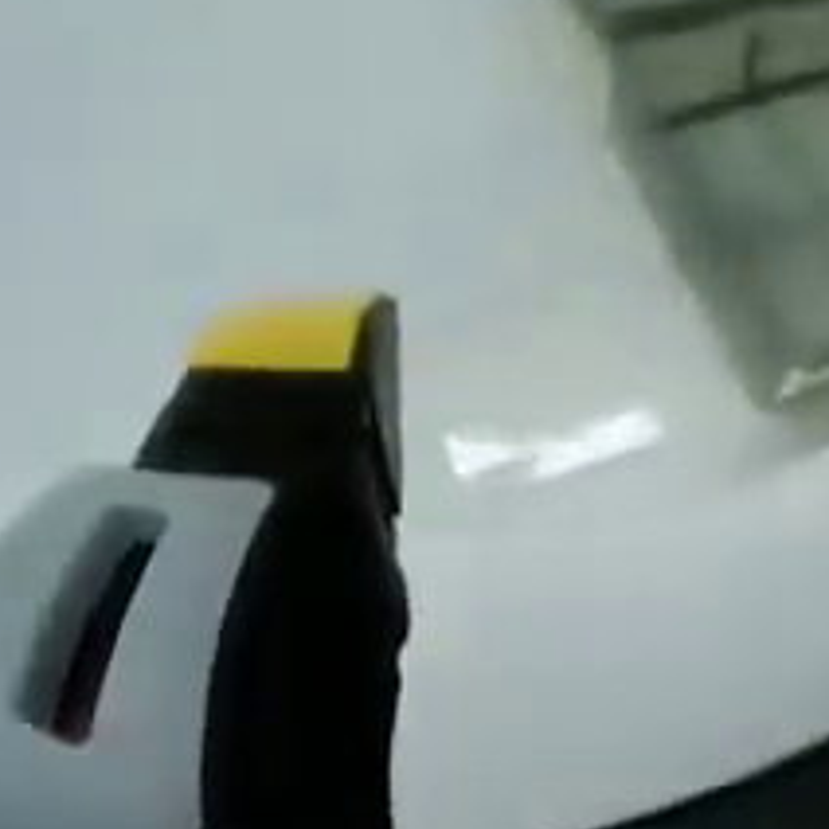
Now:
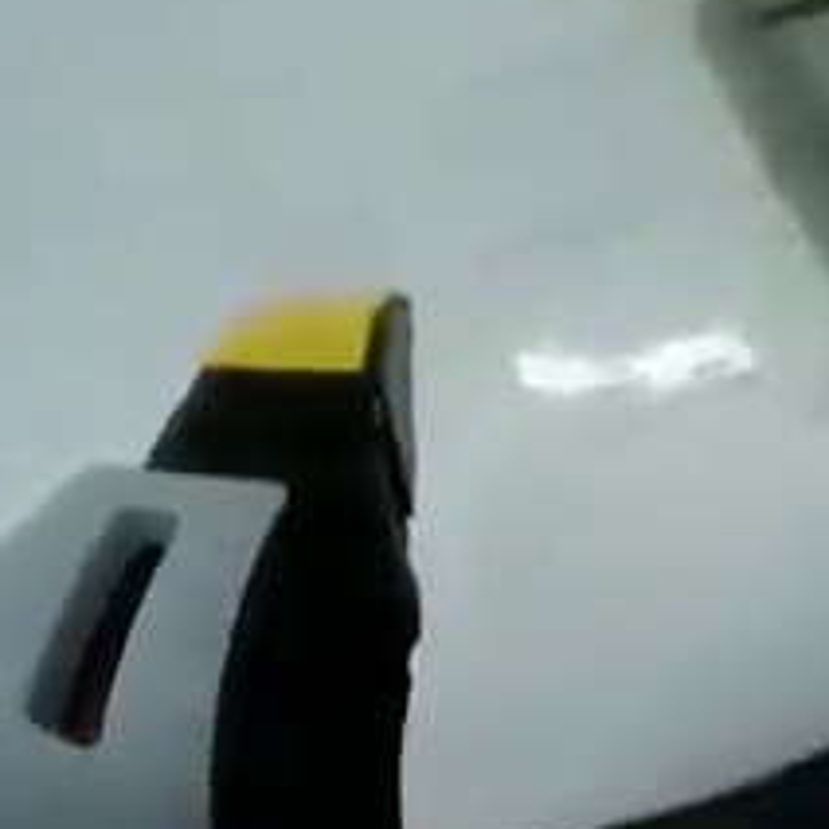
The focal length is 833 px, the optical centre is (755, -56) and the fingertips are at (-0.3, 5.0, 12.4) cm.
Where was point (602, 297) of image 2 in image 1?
[521, 371]
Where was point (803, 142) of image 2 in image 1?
[703, 237]
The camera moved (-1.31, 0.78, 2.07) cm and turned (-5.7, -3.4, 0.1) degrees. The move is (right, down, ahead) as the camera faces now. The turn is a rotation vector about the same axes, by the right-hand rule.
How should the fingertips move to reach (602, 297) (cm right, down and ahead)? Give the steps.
Same point in image 1: (521, 371)
Lens distortion: too large to triangulate
Estimated depth ≈ 18.7 cm
Right of the camera ≈ -3.7 cm
Down from the camera ≈ 8.6 cm
From the fingertips = (right, down, depth) − fingertips = (-3.7, 8.6, 18.7) − (-0.3, 5.0, 12.4) = (-3.4, 3.6, 6.3) cm
If I closed now, would that point be between the fingertips? no
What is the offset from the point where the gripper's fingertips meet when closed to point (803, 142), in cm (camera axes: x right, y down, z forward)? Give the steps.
Same point in image 1: (703, 237)
Lens distortion: too large to triangulate
Estimated depth ≈ 20.2 cm
Right of the camera = (x − centre x) × depth ÷ focal length = (803 − 755) × 20.2 ÷ 833 = 1.2 cm
Down from the camera = (y − centre y) × depth ÷ focal length = (142 − (-56)) × 20.2 ÷ 833 = 4.8 cm
From the fingertips = (right, down, depth) − fingertips = (1.2, 4.8, 20.2) − (-0.3, 5.0, 12.4) = (1.5, -0.2, 7.8) cm
If I closed now, would that point be between the fingertips? no
